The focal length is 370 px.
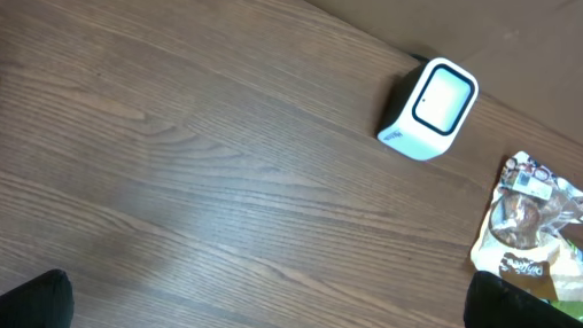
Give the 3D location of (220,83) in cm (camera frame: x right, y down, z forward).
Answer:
(-9.5, -10.8, 49.3)

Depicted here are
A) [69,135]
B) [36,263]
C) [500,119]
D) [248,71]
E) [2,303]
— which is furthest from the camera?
[500,119]

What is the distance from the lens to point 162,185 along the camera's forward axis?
44.6 centimetres

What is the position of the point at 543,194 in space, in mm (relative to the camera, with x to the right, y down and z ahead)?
(393, 48, 610)

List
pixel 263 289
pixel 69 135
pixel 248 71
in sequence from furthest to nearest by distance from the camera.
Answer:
1. pixel 248 71
2. pixel 263 289
3. pixel 69 135

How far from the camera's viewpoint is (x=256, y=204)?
0.486 meters

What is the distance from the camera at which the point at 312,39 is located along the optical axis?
1.820 feet

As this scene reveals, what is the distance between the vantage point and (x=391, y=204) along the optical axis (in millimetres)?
561

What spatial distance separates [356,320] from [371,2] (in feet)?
1.453

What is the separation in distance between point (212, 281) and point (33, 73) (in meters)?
0.325

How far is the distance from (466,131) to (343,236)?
0.942 ft

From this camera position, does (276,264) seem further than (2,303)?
Yes

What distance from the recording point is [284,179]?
1.657 ft

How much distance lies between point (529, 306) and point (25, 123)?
0.482 meters

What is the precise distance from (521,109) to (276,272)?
51.9 cm

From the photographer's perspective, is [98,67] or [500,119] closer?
[98,67]

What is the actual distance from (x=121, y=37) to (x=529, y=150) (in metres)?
0.684

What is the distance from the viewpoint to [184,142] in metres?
0.463

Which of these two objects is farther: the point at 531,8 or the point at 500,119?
the point at 500,119

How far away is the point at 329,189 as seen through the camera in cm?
52.7

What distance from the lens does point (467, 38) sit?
552 millimetres

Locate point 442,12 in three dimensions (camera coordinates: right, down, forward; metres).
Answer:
(0.204, -0.207, 0.518)

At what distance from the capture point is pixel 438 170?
602mm
